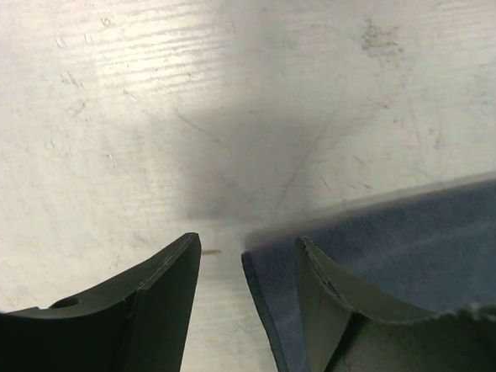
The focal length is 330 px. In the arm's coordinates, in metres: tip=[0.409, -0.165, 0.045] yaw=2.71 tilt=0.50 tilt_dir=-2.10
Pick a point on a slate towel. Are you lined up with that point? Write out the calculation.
Slate towel: pixel (445, 252)
Going straight down, the gripper lands at: (245, 219)
Error right in the picture ≈ 0.111 m
Error up in the picture ≈ -0.021 m
Picture right, in the arm's axes = (cos(yaw), sin(yaw)) = (cos(2.71), sin(2.71)) = (-0.908, 0.418)
Picture up, in the arm's axes = (-sin(yaw), cos(yaw)) = (-0.418, -0.908)
Move = error right × picture right + error up × picture up = 0.111 × (-0.908, 0.418) + (-0.021) × (-0.418, -0.908) = (-0.092, 0.065) m
Goal = tip + move = (0.409, -0.165) + (-0.092, 0.065) = (0.317, -0.100) m
Distance to move = √((-0.092)² + 0.065²) = 0.113 m
Lined up (within 0.02 m)? 0.113 ≥ 0.02, so no
